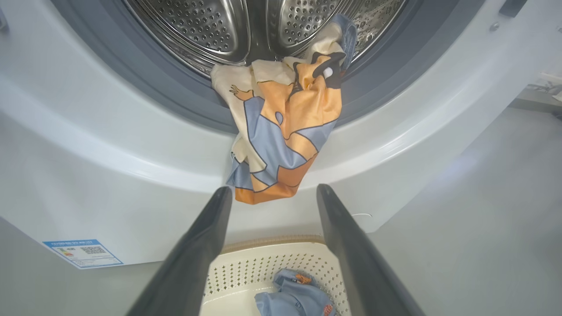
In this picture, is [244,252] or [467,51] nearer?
[467,51]

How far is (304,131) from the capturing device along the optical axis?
20.6cm

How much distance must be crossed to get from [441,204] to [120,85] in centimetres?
79.3

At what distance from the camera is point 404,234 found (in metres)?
0.535

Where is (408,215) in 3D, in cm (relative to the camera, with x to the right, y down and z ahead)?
(34.9, 17.5, 57.9)

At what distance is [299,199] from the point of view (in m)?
0.308

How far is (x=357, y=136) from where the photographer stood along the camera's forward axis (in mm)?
265

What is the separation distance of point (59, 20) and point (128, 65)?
0.044m

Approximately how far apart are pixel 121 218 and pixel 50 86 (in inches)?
6.56

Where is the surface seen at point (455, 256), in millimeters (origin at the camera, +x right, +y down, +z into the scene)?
(434, 260, 514)

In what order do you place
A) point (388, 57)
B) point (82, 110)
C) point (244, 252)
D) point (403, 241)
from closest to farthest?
point (82, 110) < point (388, 57) < point (244, 252) < point (403, 241)

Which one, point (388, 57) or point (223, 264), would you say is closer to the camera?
point (388, 57)

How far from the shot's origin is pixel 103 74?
0.155 metres

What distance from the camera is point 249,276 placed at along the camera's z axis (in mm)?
379

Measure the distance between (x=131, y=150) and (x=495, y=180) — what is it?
1.090 metres

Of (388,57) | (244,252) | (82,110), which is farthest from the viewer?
(244,252)

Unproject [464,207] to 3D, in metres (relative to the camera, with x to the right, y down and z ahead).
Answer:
(0.562, 0.171, 0.636)

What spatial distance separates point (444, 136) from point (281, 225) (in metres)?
0.271

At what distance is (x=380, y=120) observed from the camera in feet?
0.833

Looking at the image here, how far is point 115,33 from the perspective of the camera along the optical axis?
0.483 ft

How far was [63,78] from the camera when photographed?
0.150 m

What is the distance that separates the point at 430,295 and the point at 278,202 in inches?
16.52

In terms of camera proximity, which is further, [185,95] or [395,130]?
[395,130]
